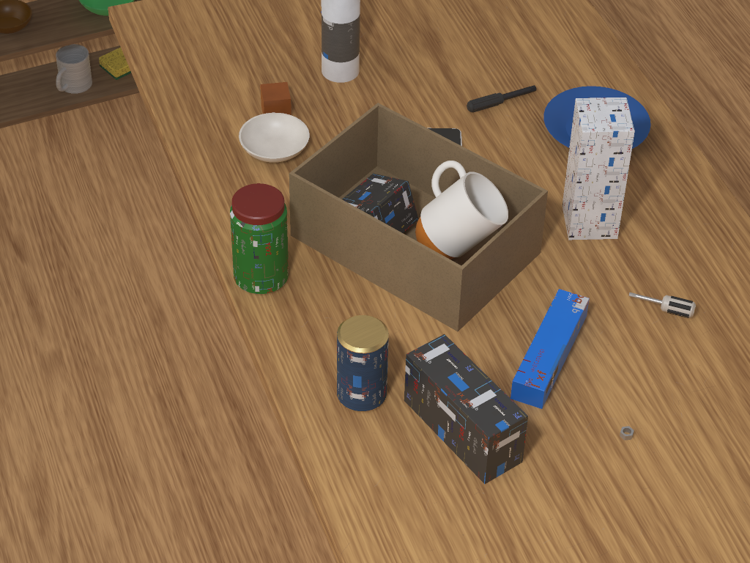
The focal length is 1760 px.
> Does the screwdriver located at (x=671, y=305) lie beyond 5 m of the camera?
no
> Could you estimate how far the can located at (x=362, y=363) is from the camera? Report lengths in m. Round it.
2.2
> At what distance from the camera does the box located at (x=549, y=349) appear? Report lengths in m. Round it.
2.3
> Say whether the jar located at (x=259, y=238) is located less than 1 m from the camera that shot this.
no
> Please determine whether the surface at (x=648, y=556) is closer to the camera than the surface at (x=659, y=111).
yes
